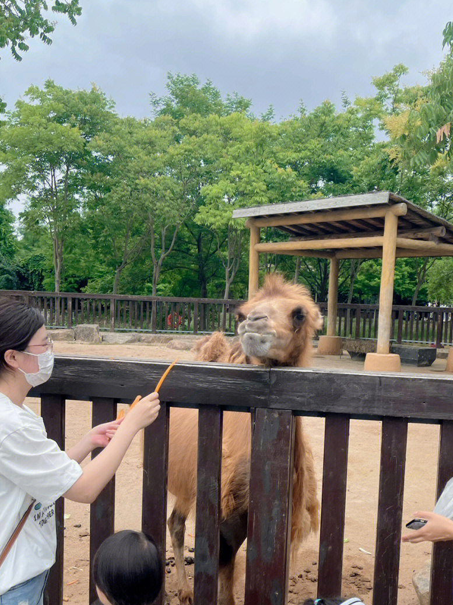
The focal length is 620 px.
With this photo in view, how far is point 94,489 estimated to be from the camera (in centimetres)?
166

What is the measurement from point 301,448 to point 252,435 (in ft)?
2.44

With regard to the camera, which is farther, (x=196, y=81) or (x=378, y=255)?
(x=196, y=81)

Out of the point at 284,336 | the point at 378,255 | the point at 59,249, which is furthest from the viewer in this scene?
the point at 59,249

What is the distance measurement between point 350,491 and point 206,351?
2962 mm

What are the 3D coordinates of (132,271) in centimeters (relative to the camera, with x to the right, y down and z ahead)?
(-473, -155, 3170)

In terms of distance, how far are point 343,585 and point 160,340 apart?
1712cm

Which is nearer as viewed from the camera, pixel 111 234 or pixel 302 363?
pixel 302 363

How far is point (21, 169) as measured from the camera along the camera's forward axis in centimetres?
2464

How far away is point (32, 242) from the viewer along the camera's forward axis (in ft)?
125

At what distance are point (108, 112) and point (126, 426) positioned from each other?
26516 mm

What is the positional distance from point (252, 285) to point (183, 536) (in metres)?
9.92

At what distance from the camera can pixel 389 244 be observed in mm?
12806

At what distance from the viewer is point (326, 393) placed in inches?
82.7

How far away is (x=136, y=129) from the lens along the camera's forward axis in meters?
27.1

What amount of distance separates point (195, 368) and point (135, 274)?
2995cm

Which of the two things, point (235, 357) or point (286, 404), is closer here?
point (286, 404)

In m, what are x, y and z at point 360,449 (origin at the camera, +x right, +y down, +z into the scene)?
(1.73, 1.91, 7.84)

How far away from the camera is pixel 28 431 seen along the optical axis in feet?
5.36

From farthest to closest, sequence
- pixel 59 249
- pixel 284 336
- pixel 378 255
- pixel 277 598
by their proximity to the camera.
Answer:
pixel 59 249
pixel 378 255
pixel 284 336
pixel 277 598

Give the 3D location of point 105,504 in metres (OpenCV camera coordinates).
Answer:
(-0.46, 0.77, 2.32)

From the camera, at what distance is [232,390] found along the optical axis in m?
2.17

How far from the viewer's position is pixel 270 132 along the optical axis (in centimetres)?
2597
